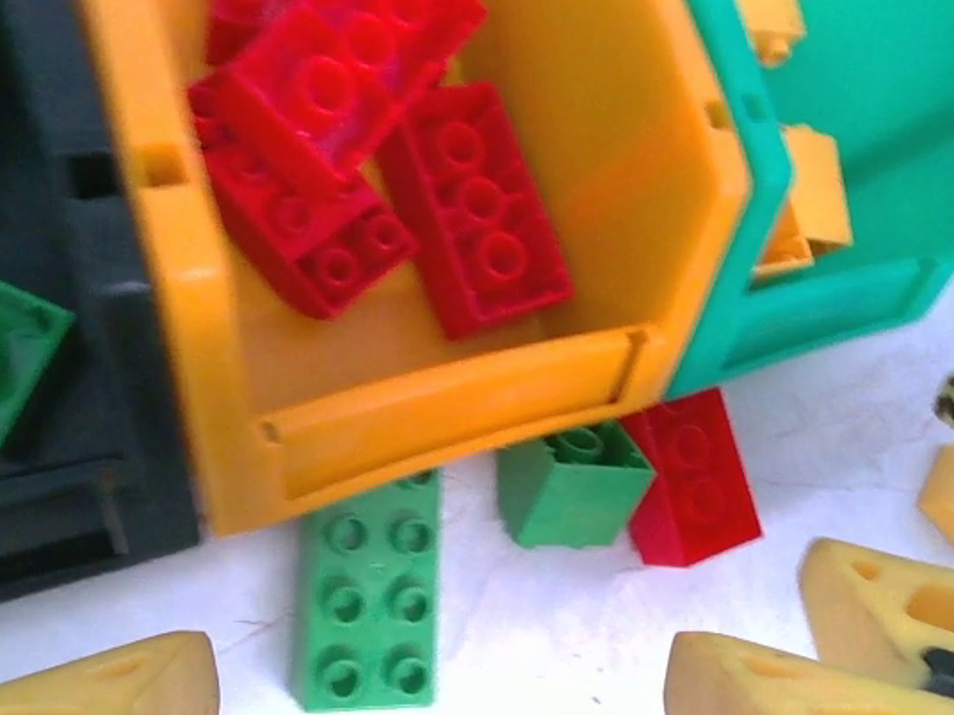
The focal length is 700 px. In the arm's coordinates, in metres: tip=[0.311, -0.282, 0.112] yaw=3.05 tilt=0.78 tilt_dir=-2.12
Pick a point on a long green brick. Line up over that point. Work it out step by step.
Long green brick: pixel (362, 593)
Spot straight below the gripper: (312, 630)
Gap right in the picture ≈ 0.010 m
Gap up in the picture ≈ 0.008 m
Picture right, in the arm's axes = (cos(yaw), sin(yaw)) = (cos(3.05), sin(3.05)) = (-0.996, 0.091)
Picture up, in the arm's axes = (-sin(yaw), cos(yaw)) = (-0.091, -0.996)
Move = gap right · picture right + gap up · picture up = 0.010 · (-0.996, 0.091) + 0.008 · (-0.091, -0.996) = (-0.011, -0.007) m
New position = tip + move = (0.311, -0.282) + (-0.011, -0.007) = (0.300, -0.289) m
Length of the move = √((-0.011)² + (-0.007)²) = 0.013 m
Lined up before moving (within 0.02 m)? 0.013 < 0.02, so yes
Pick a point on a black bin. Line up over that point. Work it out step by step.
Black bin: pixel (40, 502)
Spot straight below the gripper: (312, 630)
Gap right in the picture ≈ -0.054 m
Gap up in the picture ≈ 0.024 m
Picture right, in the arm's axes = (cos(yaw), sin(yaw)) = (cos(3.05), sin(3.05)) = (-0.996, 0.091)
Picture up, in the arm's axes = (-sin(yaw), cos(yaw)) = (-0.091, -0.996)
Move = gap right · picture right + gap up · picture up = -0.054 · (-0.996, 0.091) + 0.024 · (-0.091, -0.996) = (0.052, -0.029) m
New position = tip + move = (0.311, -0.282) + (0.052, -0.029) = (0.363, -0.311) m
Length of the move = √(0.052² + (-0.029)²) = 0.060 m
Lined up before moving (within 0.02 m)? 0.060 ≥ 0.02, so no
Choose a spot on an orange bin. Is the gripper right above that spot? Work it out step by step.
Orange bin: pixel (413, 397)
Spot straight below the gripper: (312, 630)
Gap right in the picture ≈ 0.013 m
Gap up in the picture ≈ 0.048 m
Picture right, in the arm's axes = (cos(yaw), sin(yaw)) = (cos(3.05), sin(3.05)) = (-0.996, 0.091)
Picture up, in the arm's axes = (-sin(yaw), cos(yaw)) = (-0.091, -0.996)
Move = gap right · picture right + gap up · picture up = 0.013 · (-0.996, 0.091) + 0.048 · (-0.091, -0.996) = (-0.017, -0.047) m
New position = tip + move = (0.311, -0.282) + (-0.017, -0.047) = (0.294, -0.329) m
Length of the move = √((-0.017)² + (-0.047)²) = 0.050 m
Lined up (within 0.02 m)? 0.050 ≥ 0.02, so no
